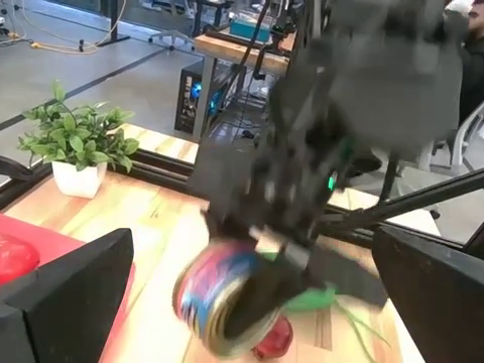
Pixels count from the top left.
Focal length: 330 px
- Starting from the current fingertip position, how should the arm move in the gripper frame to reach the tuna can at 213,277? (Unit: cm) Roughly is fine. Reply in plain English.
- The three-part move needed to put the fingertips on the tuna can at 213,277 is 2cm left, 9cm down and 10cm forward.
